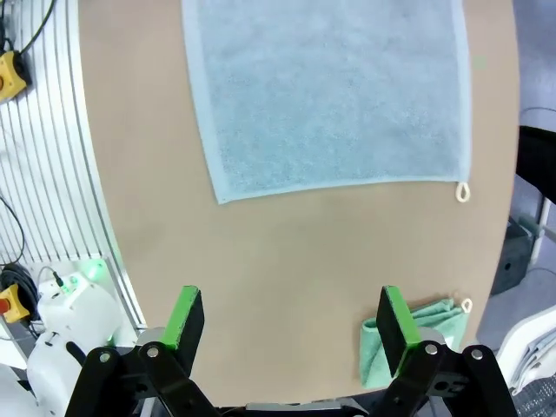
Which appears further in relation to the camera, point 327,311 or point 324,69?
point 327,311

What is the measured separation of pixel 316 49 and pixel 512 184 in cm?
36.1

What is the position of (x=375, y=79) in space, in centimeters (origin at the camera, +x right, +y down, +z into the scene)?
(11.3, -16.1, 33.6)

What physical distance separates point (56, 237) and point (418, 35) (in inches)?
28.66

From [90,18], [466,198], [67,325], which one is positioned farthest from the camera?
[67,325]

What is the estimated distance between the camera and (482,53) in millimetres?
321

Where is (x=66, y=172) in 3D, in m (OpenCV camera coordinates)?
(-0.403, -0.082, 0.493)

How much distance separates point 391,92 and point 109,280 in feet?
1.98

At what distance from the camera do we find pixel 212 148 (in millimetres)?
360

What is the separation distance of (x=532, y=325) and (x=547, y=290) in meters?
1.84

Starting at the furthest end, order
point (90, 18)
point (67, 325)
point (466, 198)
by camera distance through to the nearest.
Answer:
point (67, 325) → point (466, 198) → point (90, 18)

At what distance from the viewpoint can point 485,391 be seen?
0.07 m

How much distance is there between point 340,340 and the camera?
1.593ft

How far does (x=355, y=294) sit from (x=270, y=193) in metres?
0.20

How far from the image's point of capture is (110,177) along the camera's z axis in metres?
0.36

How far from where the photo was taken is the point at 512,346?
561mm

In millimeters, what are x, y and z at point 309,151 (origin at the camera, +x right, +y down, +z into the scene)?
(35, -76, 367)

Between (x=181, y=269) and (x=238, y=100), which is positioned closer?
(x=238, y=100)

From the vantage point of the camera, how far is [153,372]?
0.270 feet

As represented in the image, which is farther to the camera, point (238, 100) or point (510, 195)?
point (510, 195)

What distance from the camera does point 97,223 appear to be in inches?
21.03

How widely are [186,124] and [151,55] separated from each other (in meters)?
0.10

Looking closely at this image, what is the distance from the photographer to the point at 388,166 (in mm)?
378
